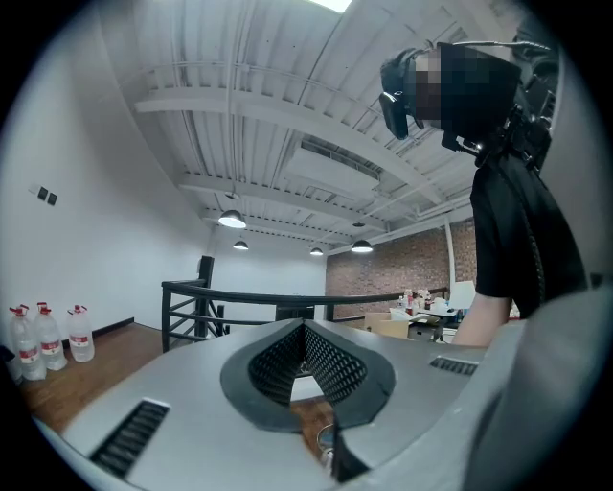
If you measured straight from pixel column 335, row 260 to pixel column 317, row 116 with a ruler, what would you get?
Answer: I'd say 564.3 cm.
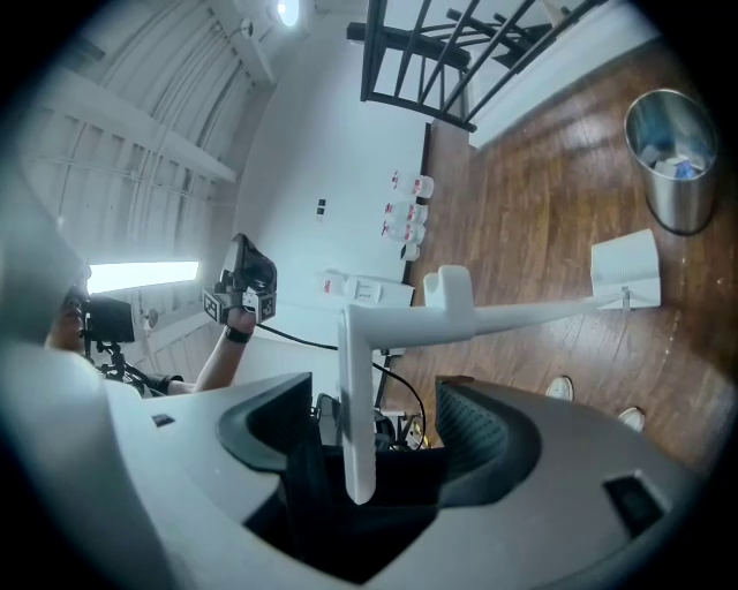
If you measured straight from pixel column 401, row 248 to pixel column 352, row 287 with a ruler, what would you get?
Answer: I'd say 87.2 cm.
